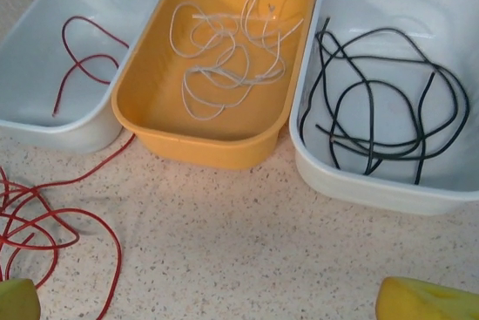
**Question:** Along the gripper's pointing direction, how far is the fingertip plane from the orange tray at pixel (151,96)?
**Answer:** 12 in

**Question:** Horizontal alignment with the white bowl at pixel (435,10) requires moving which way, left or right?
**Answer:** right

**Question:** What is the distance between the camera and the white bowl at pixel (435,10)?
**Answer:** 14 in

**Question:** How far to the side of the end effector does the orange tray at pixel (151,96) lie?
**Answer:** left 2 in

**Question:** Up or down in my own frame, to aim at the white bowl at pixel (435,10)?
**Answer:** up

